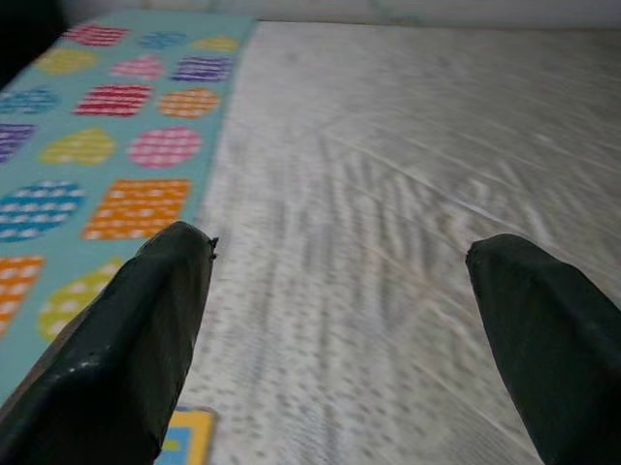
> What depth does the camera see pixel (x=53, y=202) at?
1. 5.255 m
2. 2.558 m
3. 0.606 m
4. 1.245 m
3.
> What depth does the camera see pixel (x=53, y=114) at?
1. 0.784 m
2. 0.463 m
1.
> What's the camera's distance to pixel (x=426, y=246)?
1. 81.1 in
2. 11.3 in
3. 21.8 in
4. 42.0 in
3.
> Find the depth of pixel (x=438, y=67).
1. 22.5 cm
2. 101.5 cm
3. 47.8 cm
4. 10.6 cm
2.
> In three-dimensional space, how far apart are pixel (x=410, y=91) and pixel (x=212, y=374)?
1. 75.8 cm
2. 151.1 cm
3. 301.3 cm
1.
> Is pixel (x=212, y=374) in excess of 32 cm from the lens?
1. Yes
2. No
1.
